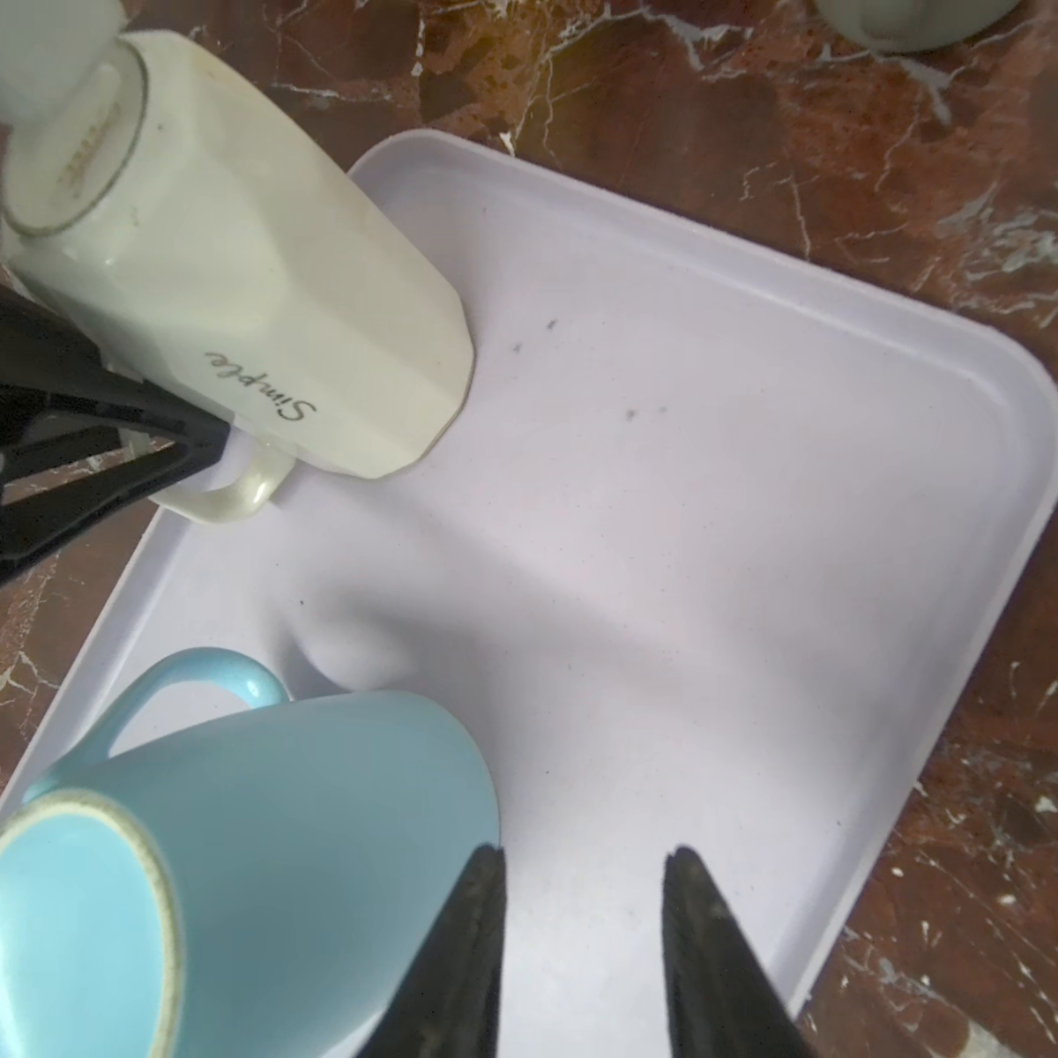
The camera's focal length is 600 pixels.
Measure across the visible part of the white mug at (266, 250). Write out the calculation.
True size: about 7.8 cm
Edge pixels: (126, 372), (348, 179)
Size in pixels = sqrt((348 - 126)^2 + (372 - 179)^2) = 294 px
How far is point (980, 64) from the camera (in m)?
0.19
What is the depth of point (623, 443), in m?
0.20
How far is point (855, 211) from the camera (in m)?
0.20
